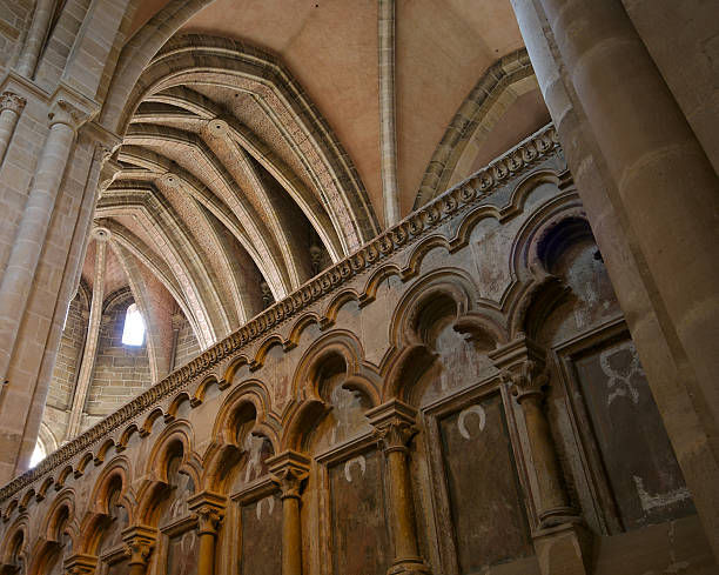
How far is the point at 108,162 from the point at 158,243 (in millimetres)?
8256

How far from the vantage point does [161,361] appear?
18.9 meters

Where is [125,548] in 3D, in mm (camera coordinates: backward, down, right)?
(-5469, 1965, -1766)

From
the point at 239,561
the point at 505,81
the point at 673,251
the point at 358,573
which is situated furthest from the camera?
the point at 505,81

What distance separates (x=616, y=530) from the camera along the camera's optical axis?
118 inches

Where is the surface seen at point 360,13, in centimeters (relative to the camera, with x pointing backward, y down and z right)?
(-1346, -508, 1)

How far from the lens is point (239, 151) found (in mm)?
15281

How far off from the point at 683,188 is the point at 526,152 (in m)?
1.84

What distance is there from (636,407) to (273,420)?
2405 millimetres

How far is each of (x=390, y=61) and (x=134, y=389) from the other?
11.6 metres

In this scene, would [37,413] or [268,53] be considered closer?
[37,413]

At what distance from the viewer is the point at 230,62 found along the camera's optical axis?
13.6 metres

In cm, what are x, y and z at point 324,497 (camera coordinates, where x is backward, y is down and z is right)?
(-433, 125, -21)

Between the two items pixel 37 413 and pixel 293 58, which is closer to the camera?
pixel 37 413

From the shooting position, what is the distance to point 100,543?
5.92 m

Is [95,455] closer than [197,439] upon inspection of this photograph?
No

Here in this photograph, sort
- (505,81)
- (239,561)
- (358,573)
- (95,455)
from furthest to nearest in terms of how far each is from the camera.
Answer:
(505,81) → (95,455) → (239,561) → (358,573)

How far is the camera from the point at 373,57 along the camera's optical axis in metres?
13.8

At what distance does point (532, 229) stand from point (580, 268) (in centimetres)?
34

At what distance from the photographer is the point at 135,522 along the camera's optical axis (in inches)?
213

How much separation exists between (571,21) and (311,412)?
9.02 ft

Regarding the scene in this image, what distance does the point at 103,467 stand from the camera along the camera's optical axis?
613 centimetres

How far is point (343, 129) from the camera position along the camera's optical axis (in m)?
14.6
